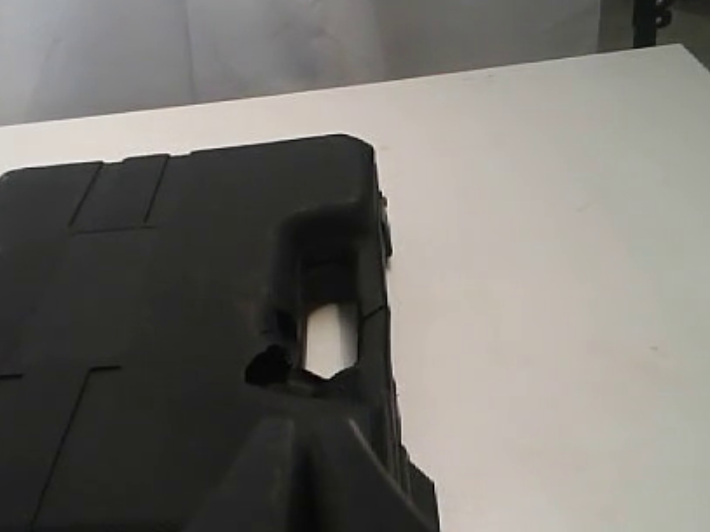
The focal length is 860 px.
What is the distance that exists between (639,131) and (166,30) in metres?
0.42

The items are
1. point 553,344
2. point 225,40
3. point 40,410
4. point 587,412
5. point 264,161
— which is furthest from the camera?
point 225,40

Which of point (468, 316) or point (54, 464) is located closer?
point (54, 464)

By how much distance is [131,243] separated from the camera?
402mm

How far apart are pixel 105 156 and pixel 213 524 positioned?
563 mm

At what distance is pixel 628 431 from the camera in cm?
35.8

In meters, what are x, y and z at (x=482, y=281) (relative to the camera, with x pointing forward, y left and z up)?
(0.450, -0.065, -0.008)

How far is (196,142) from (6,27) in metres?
0.27

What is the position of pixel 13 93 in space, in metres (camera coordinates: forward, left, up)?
(0.789, 0.319, 0.161)

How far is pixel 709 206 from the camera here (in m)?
0.49

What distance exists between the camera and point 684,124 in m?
0.57

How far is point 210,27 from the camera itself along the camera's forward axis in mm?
763

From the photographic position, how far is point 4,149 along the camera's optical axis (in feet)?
2.09

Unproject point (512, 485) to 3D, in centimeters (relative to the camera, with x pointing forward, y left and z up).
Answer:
(33.8, -6.1, -8.5)

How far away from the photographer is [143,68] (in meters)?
0.78

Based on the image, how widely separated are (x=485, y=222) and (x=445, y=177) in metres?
0.06

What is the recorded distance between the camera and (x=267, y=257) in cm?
38.3

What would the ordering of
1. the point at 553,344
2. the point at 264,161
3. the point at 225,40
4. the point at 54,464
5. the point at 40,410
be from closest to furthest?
1. the point at 54,464
2. the point at 40,410
3. the point at 553,344
4. the point at 264,161
5. the point at 225,40

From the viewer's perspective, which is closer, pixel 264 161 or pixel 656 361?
pixel 656 361

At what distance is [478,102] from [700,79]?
0.499 ft

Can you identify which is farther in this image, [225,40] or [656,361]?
[225,40]

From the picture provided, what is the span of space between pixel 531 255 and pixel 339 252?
0.362 ft

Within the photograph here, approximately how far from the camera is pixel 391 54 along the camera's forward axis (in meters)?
0.80
